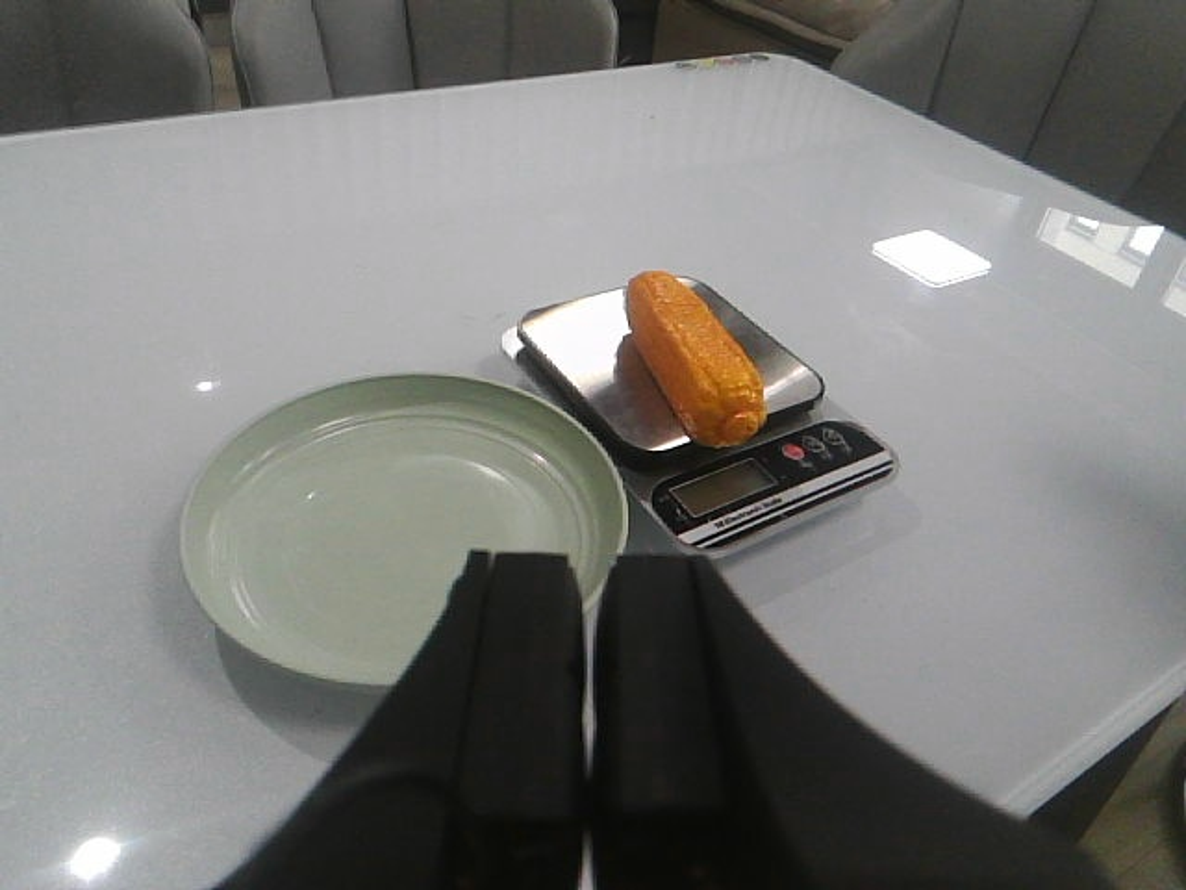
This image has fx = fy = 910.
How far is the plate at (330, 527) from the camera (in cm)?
41.5
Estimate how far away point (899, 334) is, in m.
0.632
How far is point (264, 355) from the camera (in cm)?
54.6
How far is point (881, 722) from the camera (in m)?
0.386
